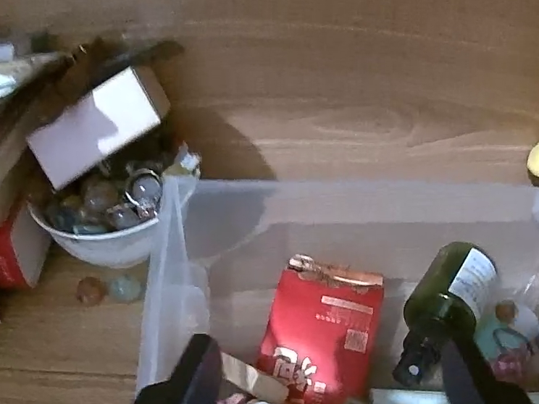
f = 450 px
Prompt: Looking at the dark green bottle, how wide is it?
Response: approx. 4.0 cm

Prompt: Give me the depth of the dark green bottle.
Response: approx. 22.2 cm

